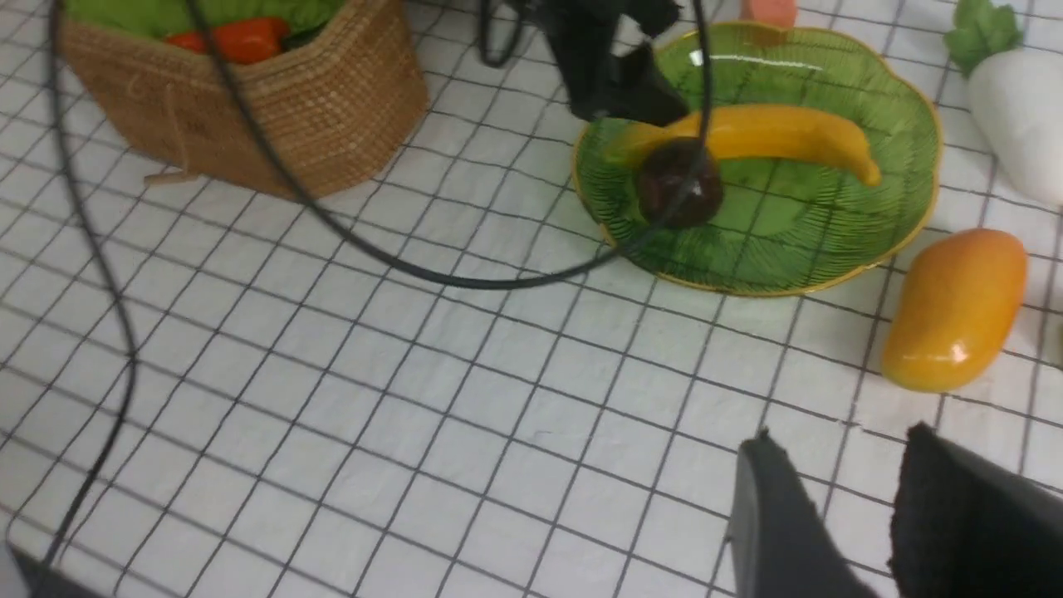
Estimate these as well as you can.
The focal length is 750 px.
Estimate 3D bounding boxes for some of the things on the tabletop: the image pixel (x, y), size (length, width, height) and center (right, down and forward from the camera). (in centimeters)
1. orange mango: [962, 295]; [10.4, 6.1, 5.3]; [25.3, 1.2, 45.3] cm

